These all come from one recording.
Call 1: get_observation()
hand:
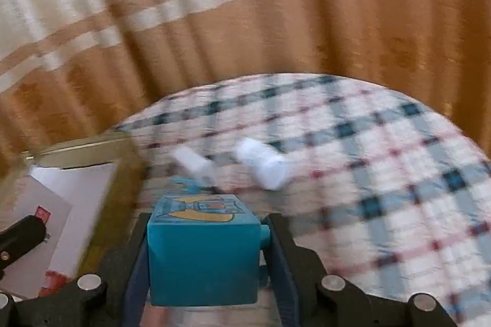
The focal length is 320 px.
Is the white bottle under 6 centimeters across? yes
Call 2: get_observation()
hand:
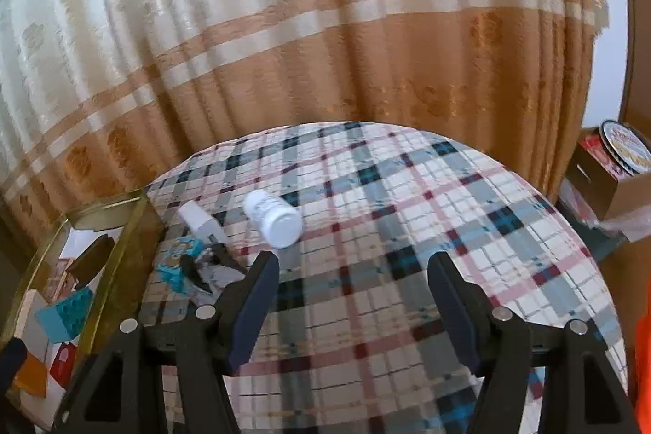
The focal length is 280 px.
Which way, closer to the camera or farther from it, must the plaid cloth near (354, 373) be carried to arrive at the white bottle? farther
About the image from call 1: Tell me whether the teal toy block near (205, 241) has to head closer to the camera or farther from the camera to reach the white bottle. farther
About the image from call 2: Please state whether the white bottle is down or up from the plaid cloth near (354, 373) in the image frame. up
